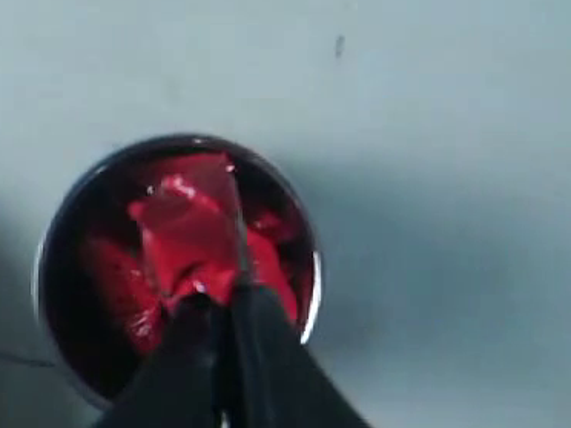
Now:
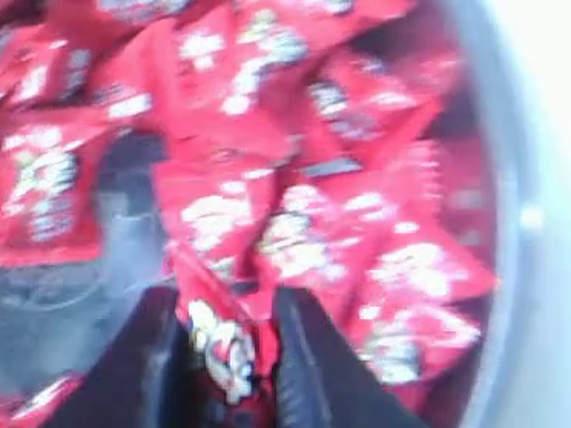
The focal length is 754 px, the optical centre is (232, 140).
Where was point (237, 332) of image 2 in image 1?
moved
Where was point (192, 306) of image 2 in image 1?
moved
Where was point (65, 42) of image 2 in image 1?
out of view
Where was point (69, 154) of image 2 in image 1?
out of view
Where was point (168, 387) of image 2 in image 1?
on the gripper
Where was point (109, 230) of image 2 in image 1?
out of view
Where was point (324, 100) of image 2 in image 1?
out of view
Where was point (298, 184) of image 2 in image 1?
out of view
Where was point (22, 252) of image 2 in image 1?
out of view
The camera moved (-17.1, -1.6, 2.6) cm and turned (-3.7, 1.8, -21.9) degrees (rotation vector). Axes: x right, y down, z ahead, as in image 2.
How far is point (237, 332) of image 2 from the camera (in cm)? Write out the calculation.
In image 1: it moved, so can't triangulate
Depth by eye: about 9.8 cm
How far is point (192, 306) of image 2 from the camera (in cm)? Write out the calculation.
In image 1: it moved, so can't triangulate
Depth by eye: about 10.4 cm
